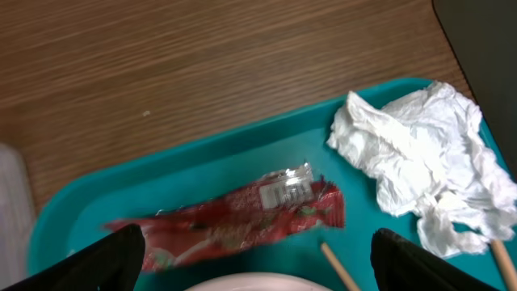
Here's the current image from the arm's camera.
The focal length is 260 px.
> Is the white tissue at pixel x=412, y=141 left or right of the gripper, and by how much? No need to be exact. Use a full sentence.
To be in line with the white tissue at pixel x=412, y=141, the fingertips should slide 9 centimeters to the right.
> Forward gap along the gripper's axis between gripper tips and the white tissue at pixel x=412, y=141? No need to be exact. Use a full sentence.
The gripper's remaining advance to be level with the white tissue at pixel x=412, y=141 is 6 centimeters.
